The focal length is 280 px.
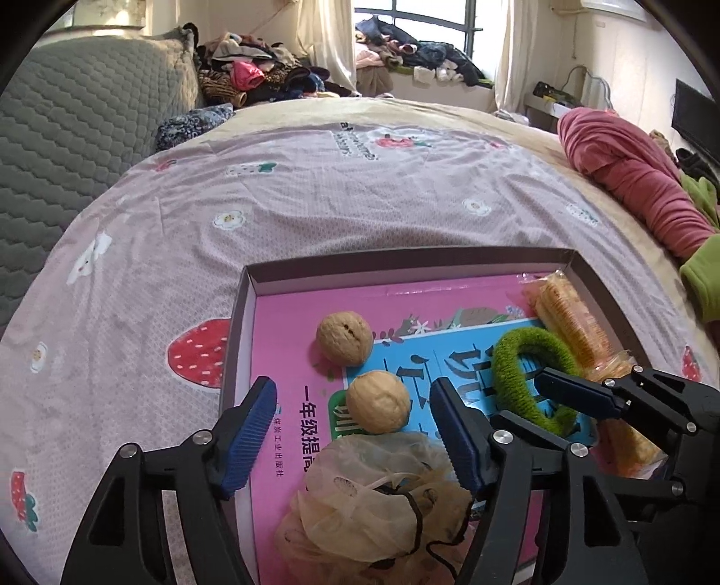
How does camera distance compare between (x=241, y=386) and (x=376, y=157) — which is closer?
(x=241, y=386)

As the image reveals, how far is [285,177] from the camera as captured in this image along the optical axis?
31.5cm

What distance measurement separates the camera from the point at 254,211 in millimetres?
260

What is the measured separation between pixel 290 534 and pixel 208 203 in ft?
1.082

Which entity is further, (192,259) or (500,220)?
(500,220)

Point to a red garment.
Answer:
(630, 179)

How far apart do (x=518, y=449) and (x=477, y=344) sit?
0.116 meters

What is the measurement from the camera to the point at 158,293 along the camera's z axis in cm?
19.5

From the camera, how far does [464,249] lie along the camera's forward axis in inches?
7.92

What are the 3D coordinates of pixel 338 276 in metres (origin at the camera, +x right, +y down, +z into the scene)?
(-0.013, -0.023, 0.198)

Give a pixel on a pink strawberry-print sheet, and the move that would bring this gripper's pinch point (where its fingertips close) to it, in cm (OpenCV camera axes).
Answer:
(270, 203), offset (-9.1, -14.7, 14.2)

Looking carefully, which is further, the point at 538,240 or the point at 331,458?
the point at 538,240

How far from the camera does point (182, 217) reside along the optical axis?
0.870 ft

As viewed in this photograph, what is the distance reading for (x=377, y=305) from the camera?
19.4 centimetres

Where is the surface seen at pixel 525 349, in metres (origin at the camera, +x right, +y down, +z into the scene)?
(0.116, 0.028, 0.163)

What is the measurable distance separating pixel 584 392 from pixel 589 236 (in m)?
0.302

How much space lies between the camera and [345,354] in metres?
0.150

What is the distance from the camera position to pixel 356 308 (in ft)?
0.629

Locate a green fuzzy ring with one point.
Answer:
(526, 360)

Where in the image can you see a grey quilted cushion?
[76,126]

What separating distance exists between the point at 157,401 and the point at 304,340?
110 mm

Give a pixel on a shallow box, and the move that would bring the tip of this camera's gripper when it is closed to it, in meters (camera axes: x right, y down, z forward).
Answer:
[405,265], offset (0.037, -0.066, 0.071)
